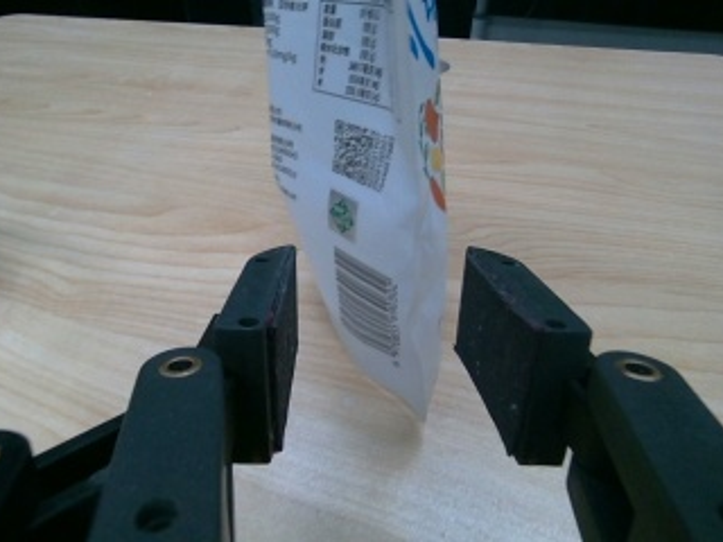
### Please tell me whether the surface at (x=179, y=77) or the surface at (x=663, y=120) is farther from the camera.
Probably the surface at (x=179, y=77).

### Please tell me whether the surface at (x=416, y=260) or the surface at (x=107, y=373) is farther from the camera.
Probably the surface at (x=107, y=373).

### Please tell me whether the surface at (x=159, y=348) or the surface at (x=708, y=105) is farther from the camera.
Probably the surface at (x=708, y=105).

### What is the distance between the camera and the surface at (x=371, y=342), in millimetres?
Roughly 152mm from the viewpoint.

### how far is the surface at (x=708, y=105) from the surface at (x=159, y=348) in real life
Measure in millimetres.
About 374mm.

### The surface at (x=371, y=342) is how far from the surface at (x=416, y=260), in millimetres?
Approximately 43mm.

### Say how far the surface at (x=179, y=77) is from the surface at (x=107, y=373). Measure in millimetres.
Close to 312mm.

